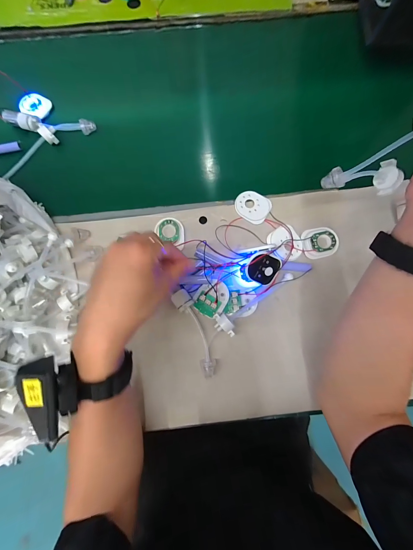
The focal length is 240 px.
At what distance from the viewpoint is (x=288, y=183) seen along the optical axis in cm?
88.4

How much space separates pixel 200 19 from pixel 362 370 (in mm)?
714

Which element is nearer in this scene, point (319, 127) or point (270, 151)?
point (319, 127)

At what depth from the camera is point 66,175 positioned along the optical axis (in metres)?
0.54

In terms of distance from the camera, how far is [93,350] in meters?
0.21

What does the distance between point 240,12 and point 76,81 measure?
380 mm

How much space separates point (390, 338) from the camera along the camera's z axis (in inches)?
9.49

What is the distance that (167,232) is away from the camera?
38.4 centimetres

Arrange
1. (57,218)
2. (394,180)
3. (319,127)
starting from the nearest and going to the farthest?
1. (394,180)
2. (57,218)
3. (319,127)

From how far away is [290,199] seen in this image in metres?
0.40

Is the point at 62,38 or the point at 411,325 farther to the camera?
the point at 62,38

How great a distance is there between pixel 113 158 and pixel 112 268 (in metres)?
0.51

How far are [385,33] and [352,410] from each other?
2.108ft

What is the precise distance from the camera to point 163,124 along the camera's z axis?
64.9 cm

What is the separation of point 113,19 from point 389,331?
29.40 inches

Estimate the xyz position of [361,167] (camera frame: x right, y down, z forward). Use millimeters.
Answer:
(181, -126, 278)

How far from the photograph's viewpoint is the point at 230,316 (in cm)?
36.1

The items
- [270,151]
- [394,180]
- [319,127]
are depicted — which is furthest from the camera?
[270,151]

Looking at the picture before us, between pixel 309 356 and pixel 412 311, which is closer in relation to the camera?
pixel 412 311

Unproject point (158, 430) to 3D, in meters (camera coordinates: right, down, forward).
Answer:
(-0.069, 0.224, 0.339)

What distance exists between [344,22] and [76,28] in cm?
58.1

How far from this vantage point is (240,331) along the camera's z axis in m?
0.36

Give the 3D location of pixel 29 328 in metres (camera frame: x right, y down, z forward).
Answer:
(-0.227, 0.069, 0.302)
